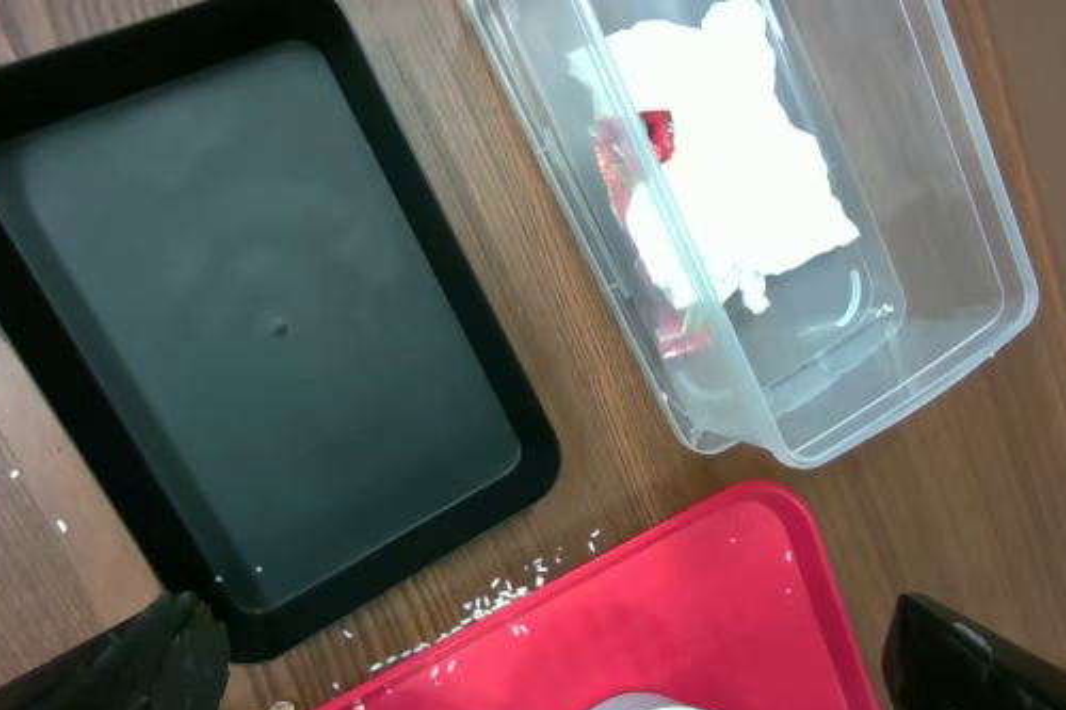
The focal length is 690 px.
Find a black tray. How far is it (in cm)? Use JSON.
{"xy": [167, 180], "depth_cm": 32.8}
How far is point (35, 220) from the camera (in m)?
0.31
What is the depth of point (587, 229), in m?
0.40
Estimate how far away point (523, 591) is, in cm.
38.8
